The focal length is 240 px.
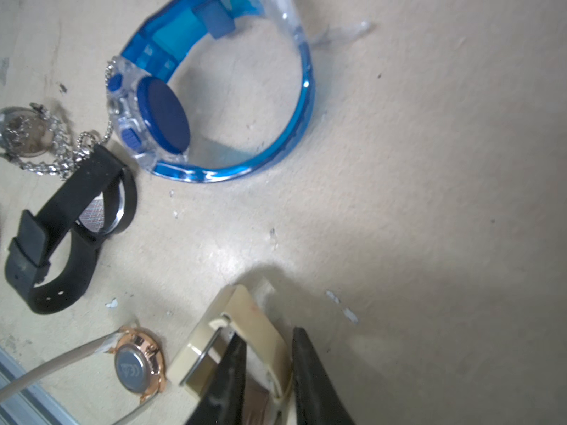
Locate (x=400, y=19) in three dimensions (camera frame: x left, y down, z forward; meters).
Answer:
(-0.043, -0.067, 0.091)

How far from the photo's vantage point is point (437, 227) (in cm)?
9.2

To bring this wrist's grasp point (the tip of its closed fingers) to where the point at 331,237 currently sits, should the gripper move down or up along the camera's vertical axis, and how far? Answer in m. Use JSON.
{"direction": "up", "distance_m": 0.040}

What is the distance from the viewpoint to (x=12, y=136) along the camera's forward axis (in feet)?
0.403

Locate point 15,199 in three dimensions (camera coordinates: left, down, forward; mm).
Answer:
(186, -8, 154)

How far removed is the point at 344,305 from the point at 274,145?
6.7 cm

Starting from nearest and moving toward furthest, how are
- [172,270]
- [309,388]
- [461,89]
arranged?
[309,388] < [461,89] < [172,270]

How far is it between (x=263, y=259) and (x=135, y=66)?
0.088 meters

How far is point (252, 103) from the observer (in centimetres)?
10.7

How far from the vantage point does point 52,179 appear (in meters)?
0.144

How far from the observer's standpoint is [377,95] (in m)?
0.094

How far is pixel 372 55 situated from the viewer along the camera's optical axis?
0.094 metres

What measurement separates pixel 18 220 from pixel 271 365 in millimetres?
196

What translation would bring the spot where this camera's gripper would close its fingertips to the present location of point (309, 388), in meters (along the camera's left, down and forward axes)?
(-0.012, -0.004, -0.028)

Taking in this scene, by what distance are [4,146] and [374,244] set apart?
0.197 meters

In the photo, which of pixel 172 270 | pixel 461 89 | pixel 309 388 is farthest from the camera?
pixel 172 270

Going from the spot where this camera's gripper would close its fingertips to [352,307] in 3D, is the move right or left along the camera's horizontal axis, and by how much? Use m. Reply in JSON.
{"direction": "right", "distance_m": 0.033}

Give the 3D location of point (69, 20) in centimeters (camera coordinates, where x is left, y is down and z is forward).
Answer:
(12.8, -10.7, 13.4)

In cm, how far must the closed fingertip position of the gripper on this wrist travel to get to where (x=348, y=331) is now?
3.2

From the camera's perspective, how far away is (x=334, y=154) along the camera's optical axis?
0.326 feet

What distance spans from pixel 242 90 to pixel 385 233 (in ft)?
0.278

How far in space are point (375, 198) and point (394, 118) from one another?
2.9cm

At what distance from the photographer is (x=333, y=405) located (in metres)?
0.062

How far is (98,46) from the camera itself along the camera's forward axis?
0.129m

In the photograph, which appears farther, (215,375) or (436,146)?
(436,146)

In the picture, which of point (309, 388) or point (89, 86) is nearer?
point (309, 388)

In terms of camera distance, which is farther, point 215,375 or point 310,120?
point 310,120
